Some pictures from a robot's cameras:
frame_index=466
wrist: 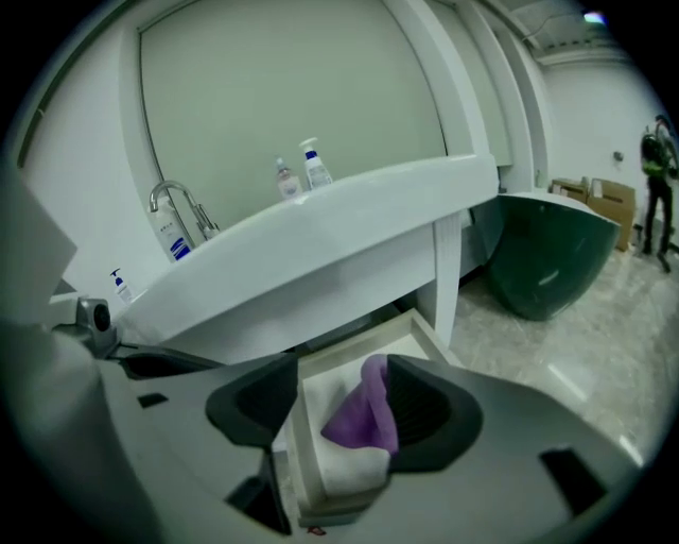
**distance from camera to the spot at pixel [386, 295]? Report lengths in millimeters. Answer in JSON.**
{"answer_mm": 182}

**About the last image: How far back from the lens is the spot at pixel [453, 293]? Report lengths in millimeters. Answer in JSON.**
{"answer_mm": 218}

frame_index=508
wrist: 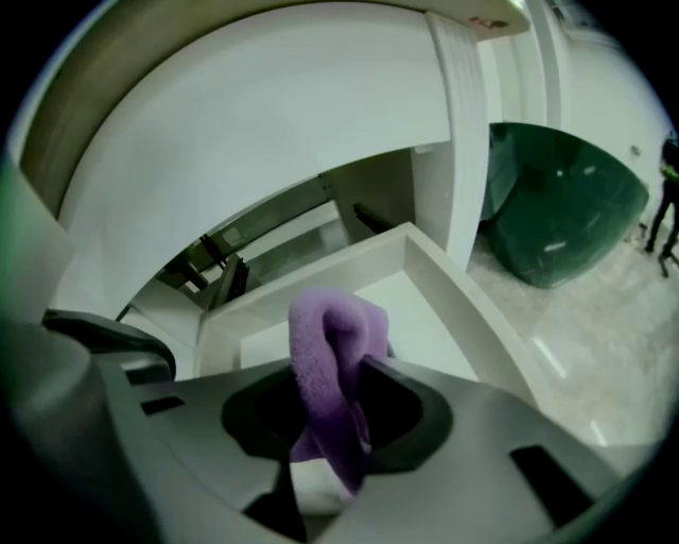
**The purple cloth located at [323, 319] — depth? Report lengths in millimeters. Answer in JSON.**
{"answer_mm": 87}

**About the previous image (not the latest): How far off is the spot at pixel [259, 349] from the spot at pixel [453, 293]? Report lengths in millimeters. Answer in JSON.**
{"answer_mm": 280}

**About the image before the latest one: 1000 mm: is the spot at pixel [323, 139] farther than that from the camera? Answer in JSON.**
{"answer": false}

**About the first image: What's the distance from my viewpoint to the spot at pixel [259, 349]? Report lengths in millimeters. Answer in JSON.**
{"answer_mm": 164}

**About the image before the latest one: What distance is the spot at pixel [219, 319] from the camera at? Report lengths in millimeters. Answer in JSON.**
{"answer_mm": 132}

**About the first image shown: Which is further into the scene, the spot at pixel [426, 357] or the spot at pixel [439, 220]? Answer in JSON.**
{"answer": "spot at pixel [426, 357]"}

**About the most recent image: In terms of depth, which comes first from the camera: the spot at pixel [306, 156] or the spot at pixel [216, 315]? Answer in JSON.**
{"answer": "spot at pixel [306, 156]"}

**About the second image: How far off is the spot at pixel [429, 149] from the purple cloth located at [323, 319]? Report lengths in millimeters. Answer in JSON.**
{"answer_mm": 135}

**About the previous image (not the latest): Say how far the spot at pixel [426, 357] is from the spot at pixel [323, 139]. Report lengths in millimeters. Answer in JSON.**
{"answer_mm": 843}

